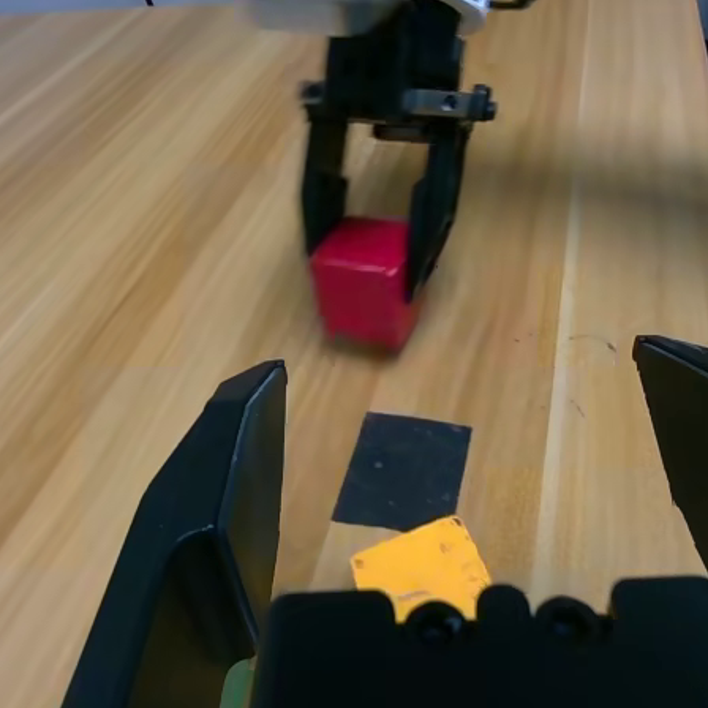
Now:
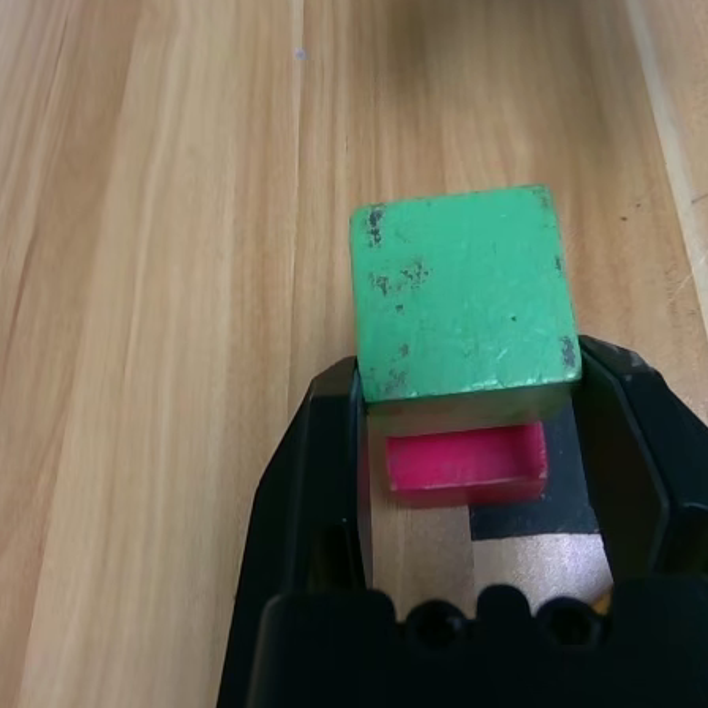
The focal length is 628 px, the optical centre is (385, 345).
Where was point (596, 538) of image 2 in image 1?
hidden
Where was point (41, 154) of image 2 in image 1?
[156, 243]
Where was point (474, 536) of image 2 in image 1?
[334, 518]
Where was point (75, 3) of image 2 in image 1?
[214, 166]
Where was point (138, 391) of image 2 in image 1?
[154, 386]
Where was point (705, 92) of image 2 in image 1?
[604, 275]
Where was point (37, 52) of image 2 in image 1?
[179, 189]
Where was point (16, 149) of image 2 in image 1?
[143, 238]
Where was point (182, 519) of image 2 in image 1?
[147, 467]
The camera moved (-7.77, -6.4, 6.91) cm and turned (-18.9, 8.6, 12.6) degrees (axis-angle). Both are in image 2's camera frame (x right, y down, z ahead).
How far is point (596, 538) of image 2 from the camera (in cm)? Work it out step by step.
In image 1: hidden, so can't triangulate
Estimated depth ≈ 18.2 cm
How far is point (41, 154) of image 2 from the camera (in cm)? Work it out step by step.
In image 1: (156, 243)
Lens distortion: small
With the camera's turn undone = (156, 243) rotated by (18.9, -8.6, -12.6) degrees = (-36, 71)
Parallax in y = 71 − 154 = -83 px
Pixels from centre = 71 − 345 = -274 px
Depth = (focal length × move down − pixels from centre × move ahead) ÷ parallax = (628 × (-6.4) − (-274) × 6.91) ÷ (-83) = (-4019.2 − (-1893.34)) ÷ (-83) = -2125.86 ÷ (-83) = 25.6 cm
